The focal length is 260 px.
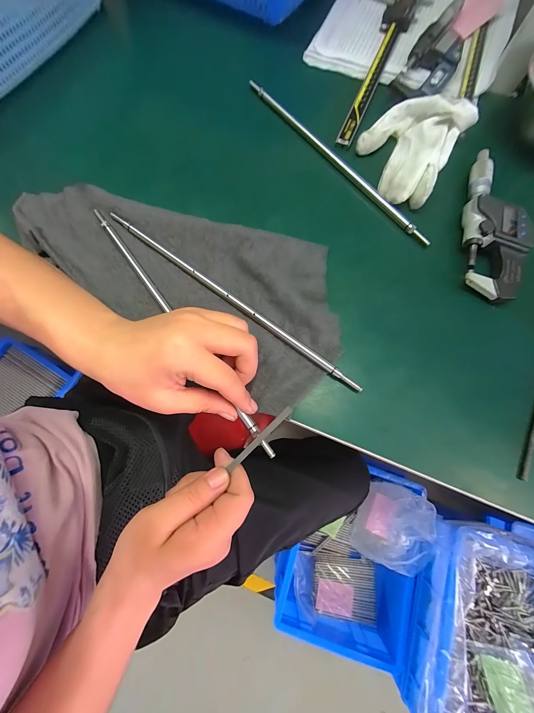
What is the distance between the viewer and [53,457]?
262 mm

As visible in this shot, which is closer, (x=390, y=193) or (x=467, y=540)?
(x=390, y=193)

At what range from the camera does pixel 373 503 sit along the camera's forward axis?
2.177 feet

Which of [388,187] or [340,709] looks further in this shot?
[340,709]

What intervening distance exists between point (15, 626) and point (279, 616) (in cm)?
63.8

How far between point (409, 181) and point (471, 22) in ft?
0.869

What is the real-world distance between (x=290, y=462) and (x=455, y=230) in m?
0.379

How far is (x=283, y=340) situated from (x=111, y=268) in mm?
173

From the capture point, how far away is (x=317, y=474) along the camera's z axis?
0.417 meters

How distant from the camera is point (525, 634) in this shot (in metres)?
0.557

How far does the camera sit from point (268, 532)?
366 mm

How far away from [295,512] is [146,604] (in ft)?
0.805

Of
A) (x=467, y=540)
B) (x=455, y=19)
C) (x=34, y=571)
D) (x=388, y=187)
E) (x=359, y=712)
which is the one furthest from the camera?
(x=359, y=712)

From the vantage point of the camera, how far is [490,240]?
0.748 ft

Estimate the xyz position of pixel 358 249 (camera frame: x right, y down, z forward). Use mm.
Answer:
(91, -105, 255)

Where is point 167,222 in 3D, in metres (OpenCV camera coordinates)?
(-0.093, -0.126, 0.242)

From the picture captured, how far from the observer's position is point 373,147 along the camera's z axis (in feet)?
0.904

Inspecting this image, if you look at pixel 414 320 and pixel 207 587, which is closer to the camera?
pixel 414 320

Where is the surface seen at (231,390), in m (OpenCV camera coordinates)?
(-0.025, 0.023, 0.179)

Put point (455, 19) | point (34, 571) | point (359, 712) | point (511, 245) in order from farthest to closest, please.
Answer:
point (359, 712) > point (455, 19) > point (511, 245) > point (34, 571)

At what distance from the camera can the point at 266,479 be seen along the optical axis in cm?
41.6

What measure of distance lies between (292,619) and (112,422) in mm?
657

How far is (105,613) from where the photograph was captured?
0.568ft
